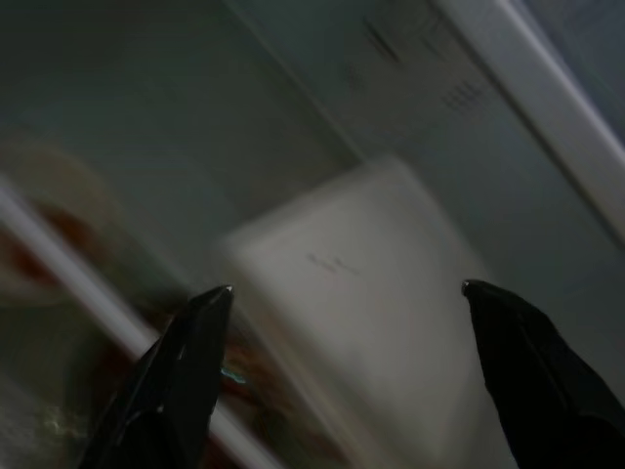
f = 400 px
Pixel x=218, y=344 appears at a camera distance of 0.098 m.
Straight-line distance, pixel x=558, y=368 to pixel x=489, y=294: 0.027 m.
The distance from the camera to pixel x=483, y=288 is 0.101 m.
The estimated depth of pixel x=197, y=447 from the camera is 0.083 m.
The estimated depth of pixel x=489, y=294 from the camera is 0.097 m.
In camera coordinates, pixel x=591, y=369 has a depth of 0.072 m.
From the lens, pixel x=558, y=368 is about 0.071 m away.
